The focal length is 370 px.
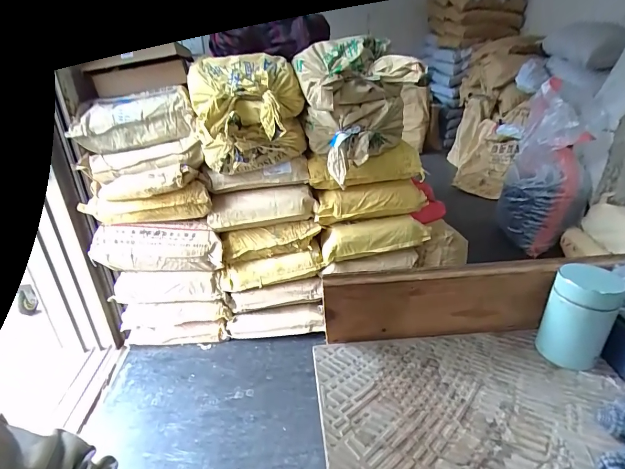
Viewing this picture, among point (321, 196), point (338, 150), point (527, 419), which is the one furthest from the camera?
point (321, 196)

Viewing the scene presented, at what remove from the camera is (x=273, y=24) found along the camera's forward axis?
3.837ft

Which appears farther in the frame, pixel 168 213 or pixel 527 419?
pixel 168 213

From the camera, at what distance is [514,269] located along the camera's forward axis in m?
0.456

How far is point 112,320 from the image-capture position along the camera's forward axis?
143.4cm

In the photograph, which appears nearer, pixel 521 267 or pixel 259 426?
pixel 521 267

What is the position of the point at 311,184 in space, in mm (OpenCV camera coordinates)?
(-5, -186, 1374)

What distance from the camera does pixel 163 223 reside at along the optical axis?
51.95 inches

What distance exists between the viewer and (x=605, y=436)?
0.353 metres

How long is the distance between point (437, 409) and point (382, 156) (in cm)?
105.9

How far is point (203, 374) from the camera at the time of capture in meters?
1.397

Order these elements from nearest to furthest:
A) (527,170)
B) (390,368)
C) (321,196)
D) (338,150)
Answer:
(390,368) < (338,150) < (321,196) < (527,170)

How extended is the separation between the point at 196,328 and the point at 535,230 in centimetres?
189.0

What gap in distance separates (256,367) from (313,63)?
3.675ft

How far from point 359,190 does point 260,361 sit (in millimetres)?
777

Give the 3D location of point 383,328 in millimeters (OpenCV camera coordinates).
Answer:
(94, 124, 482)

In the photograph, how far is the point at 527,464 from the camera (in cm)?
33.7

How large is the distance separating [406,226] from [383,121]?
1.370 feet

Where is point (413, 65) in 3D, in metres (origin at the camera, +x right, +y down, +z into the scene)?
(0.306, -0.513, 1.110)

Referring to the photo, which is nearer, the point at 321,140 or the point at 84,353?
the point at 321,140

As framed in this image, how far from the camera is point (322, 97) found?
1125 millimetres

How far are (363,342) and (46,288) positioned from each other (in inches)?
56.00

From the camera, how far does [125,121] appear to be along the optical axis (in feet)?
3.889
